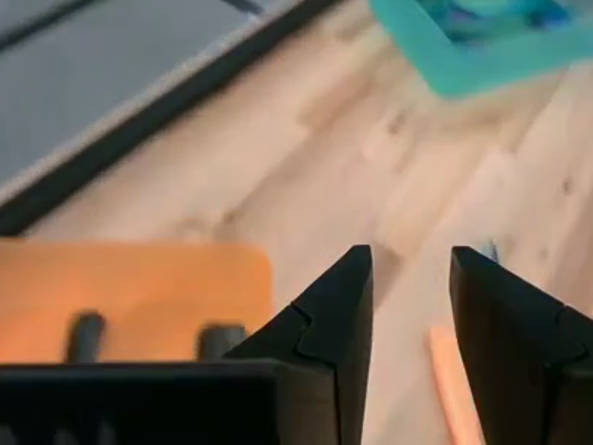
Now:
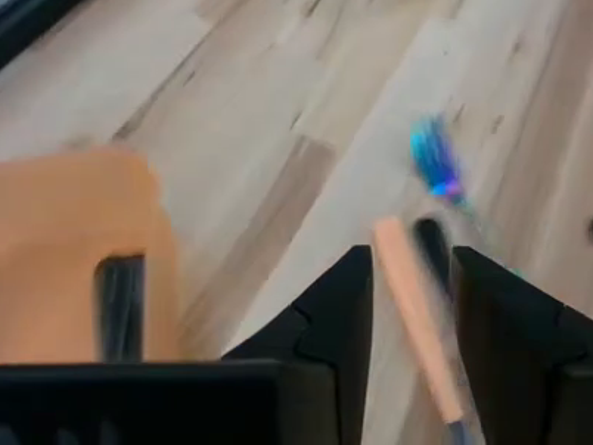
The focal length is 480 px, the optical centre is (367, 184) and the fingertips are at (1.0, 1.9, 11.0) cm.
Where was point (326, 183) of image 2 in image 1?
[393, 288]
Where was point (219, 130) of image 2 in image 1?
[309, 226]
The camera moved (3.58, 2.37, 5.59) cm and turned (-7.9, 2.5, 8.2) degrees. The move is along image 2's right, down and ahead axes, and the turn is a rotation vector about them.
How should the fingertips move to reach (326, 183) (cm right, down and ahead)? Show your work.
In image 1: (393, 288)
Lens distortion: small
Corrected for the turn = (393, 288) rotated by (7.9, -2.5, -8.2) degrees = (381, 217)
Parallax in x = 381 - 326 = 55 px
Pixels from centre = 381 - 367 = 14 px
Depth = (focal length · move right - pixels from centre · move ahead) / parallax = (480 · 3.58 - 14 · 5.59) / 55 = (1718.4 - 78.26) / 55 = 1640.14 / 55 = 29.8 cm
Right of the camera = (x - centre x) · depth / focal length = (326 - 367) · 29.8 / 480 = -2.5 cm
Down from the camera = (y - centre y) · depth / focal length = (183 - 184) · 29.8 / 480 = -0.1 cm
From the fingertips = (right, down, depth) - fingertips = (-2.5, -0.1, 29.8) - (1.0, 1.9, 11.0) = (-3.5, -2.0, 18.8) cm
Between the fingers? no
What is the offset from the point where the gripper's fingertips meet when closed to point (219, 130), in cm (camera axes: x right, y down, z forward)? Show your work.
In image 1: (309, 226)
Lens distortion: small
Corrected for the turn = (309, 226) rotated by (7.9, -2.5, -8.2) degrees = (290, 169)
Parallax in x = 290 - 219 = 71 px
Pixels from centre = 290 - 367 = -77 px
Depth = (focal length · move right - pixels from centre · move ahead) / parallax = (480 · 3.58 - (-77) · 5.59) / 71 = (1718.4 - (-430.43)) / 71 = 2148.83 / 71 = 30.3 cm
Right of the camera = (x - centre x) · depth / focal length = (219 - 367) · 30.3 / 480 = -9.3 cm
Down from the camera = (y - centre y) · depth / focal length = (130 - 184) · 30.3 / 480 = -3.4 cm
From the fingertips = (right, down, depth) - fingertips = (-9.3, -3.4, 30.3) - (1.0, 1.9, 11.0) = (-10.3, -5.3, 19.3) cm
Between the fingers? no
